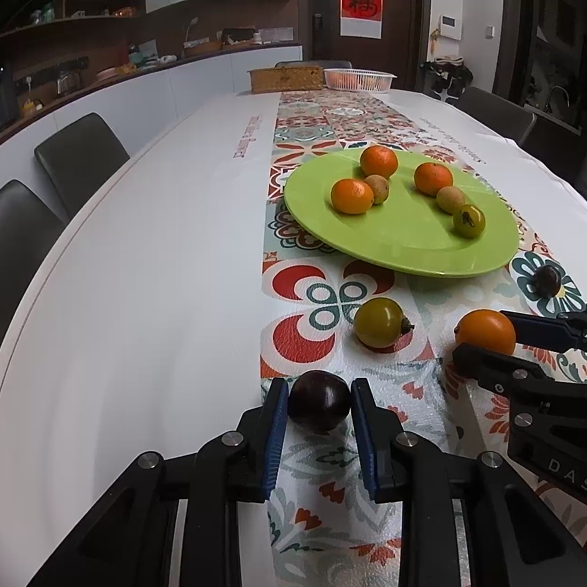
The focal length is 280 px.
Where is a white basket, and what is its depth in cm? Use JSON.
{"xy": [349, 80], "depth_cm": 74.2}
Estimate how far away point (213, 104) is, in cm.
70.8
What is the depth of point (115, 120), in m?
0.797
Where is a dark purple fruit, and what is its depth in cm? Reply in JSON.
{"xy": [318, 405], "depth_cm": 11.1}
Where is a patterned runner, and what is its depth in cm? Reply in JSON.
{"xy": [336, 545], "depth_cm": 9.7}
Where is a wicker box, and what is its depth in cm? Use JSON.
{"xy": [280, 78], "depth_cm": 73.5}
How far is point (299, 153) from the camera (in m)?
0.342
